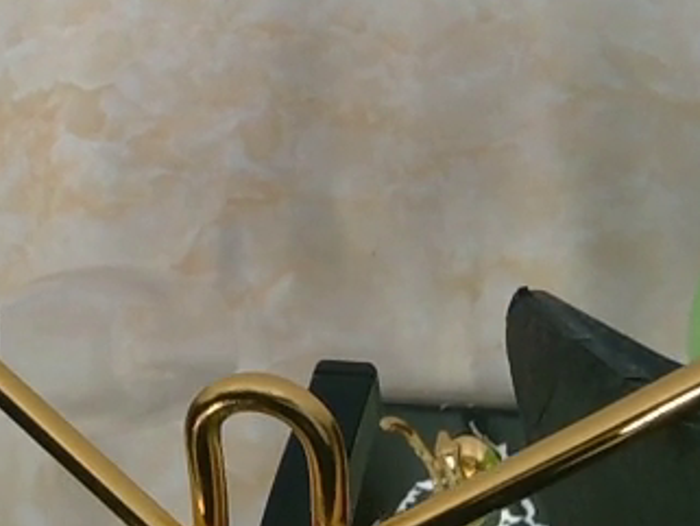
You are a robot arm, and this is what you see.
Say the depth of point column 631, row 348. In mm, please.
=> 117 mm.
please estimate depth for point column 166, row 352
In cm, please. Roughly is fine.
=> 40 cm.
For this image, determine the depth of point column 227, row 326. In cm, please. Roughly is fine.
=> 40 cm.
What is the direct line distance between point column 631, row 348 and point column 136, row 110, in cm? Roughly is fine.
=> 34 cm.
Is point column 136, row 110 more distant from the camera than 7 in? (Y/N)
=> Y.
